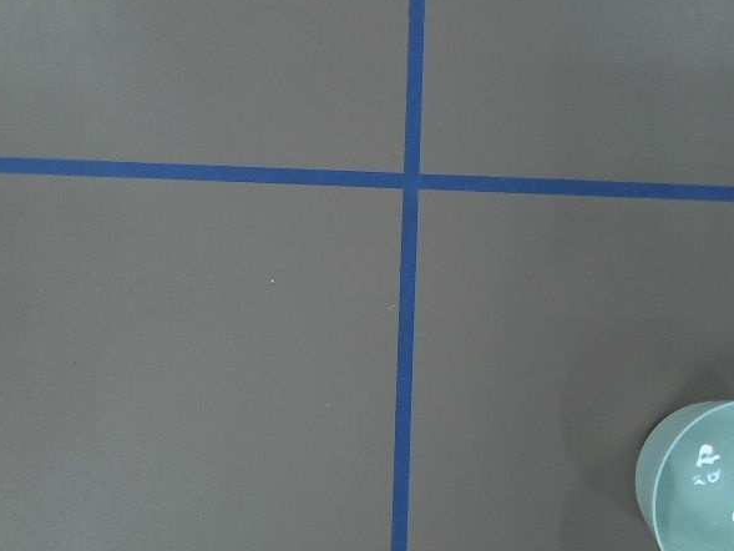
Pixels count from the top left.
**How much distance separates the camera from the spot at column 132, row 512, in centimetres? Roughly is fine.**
From the lens, the spot at column 132, row 512 is about 37 centimetres away.

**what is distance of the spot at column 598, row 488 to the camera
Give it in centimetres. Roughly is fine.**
The estimated depth of the spot at column 598, row 488 from the camera is 37 centimetres.

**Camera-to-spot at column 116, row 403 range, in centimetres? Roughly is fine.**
The spot at column 116, row 403 appears at a camera distance of 37 centimetres.

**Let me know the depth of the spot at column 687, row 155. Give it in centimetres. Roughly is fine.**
From the lens, the spot at column 687, row 155 is about 38 centimetres away.

